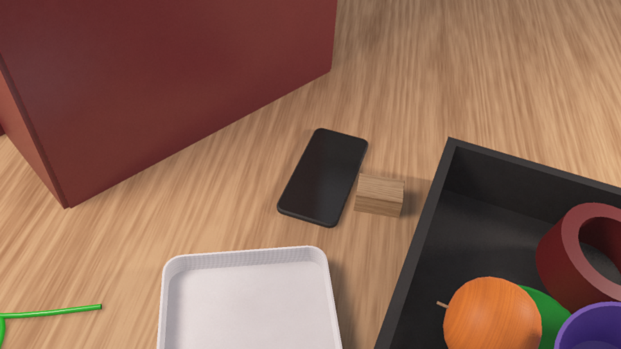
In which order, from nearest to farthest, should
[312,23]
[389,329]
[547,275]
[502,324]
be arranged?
[502,324]
[389,329]
[547,275]
[312,23]

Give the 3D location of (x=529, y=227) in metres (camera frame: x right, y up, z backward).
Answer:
(0.251, -0.061, -0.614)

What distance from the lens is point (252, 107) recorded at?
72.7 centimetres

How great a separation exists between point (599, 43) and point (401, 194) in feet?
1.754

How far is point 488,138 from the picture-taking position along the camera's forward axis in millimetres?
720

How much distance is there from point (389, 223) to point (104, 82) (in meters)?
0.341

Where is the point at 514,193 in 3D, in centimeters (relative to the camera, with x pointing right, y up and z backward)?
(23.3, -2.2, -61.0)

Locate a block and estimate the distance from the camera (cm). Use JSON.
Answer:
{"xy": [379, 195], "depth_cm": 60.3}

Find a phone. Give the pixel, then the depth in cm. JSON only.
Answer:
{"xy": [323, 178], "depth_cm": 64.5}

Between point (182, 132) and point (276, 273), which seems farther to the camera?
point (182, 132)

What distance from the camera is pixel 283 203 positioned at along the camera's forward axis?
24.22 inches

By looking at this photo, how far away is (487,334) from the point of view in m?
0.410

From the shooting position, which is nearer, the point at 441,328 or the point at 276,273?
the point at 441,328

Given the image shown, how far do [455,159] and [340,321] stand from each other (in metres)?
0.227

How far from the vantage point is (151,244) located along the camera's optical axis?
0.578 m

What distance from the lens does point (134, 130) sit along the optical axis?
60.5cm

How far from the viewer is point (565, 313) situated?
505 mm

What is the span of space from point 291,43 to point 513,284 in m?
0.422

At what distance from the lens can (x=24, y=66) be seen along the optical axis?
18.68 inches
